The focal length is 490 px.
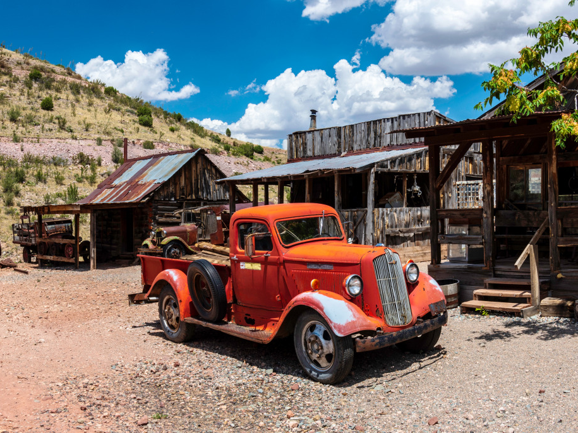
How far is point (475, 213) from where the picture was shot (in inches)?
423

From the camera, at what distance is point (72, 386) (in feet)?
19.8

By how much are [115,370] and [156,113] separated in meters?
51.0

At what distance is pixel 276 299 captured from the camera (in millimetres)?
6955

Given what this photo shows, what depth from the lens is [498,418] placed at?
191 inches

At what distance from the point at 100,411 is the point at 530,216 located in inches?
354

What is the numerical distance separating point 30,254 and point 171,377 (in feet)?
59.5

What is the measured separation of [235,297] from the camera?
24.9 ft

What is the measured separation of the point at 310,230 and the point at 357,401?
8.80 feet

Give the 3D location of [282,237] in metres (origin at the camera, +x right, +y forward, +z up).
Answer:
(-0.09, 7.05, -0.30)

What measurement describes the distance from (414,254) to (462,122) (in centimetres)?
844

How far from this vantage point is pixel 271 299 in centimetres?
704

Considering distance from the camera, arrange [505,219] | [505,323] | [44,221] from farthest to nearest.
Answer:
[44,221]
[505,219]
[505,323]

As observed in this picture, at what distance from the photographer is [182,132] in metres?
52.5

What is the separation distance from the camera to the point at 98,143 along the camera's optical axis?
130ft

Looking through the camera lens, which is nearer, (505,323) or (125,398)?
(125,398)

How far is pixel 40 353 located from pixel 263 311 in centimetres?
361

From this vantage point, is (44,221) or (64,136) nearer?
(44,221)

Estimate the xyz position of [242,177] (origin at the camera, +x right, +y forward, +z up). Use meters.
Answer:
(-1.86, 19.90, 1.57)

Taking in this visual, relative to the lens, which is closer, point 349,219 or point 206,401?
point 206,401

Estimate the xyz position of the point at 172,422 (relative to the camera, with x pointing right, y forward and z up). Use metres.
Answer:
(-1.21, 5.06, -2.13)

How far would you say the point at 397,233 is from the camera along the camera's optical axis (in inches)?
673

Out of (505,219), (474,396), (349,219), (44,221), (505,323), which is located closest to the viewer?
(474,396)
